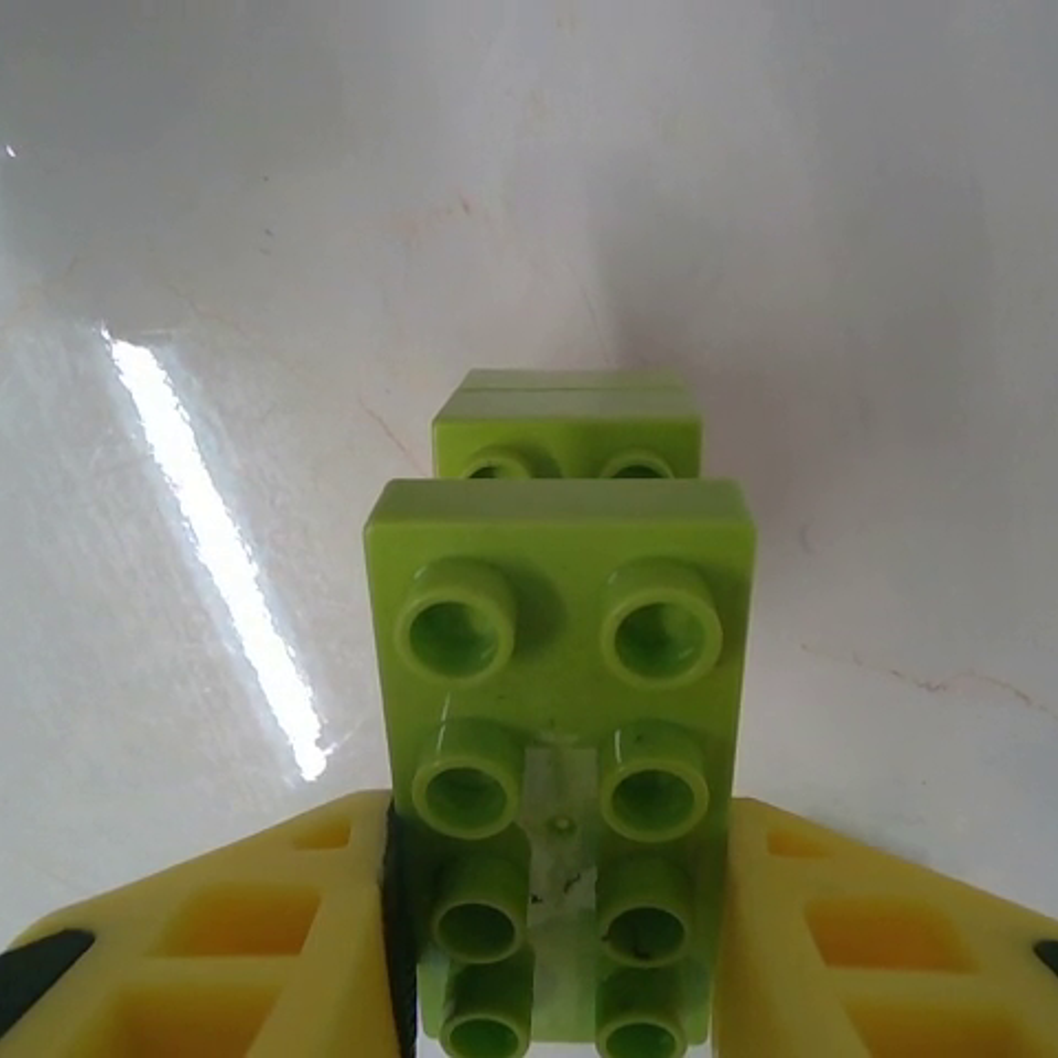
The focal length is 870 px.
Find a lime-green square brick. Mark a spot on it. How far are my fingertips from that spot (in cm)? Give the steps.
Where the fingertips would meet: at (559, 838), depth ≈ 9.4 cm
Lime-green square brick: at (563, 618), depth ≈ 7.1 cm
Forward = object depth - fingertip depth = 7.1 - 9.4 = -2.3 cm
Right of the fingertips ≈ 0.0 cm
Down from the fingertips ≈ -2.6 cm
Distance = sqrt(forward^2 + right^2 + down^2) = sqrt((-2.3)^2 + 0.0^2 + (-2.6)^2) = 3.5 cm
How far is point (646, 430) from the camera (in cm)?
9.6
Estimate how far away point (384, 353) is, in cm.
17.2
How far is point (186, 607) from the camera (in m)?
0.194
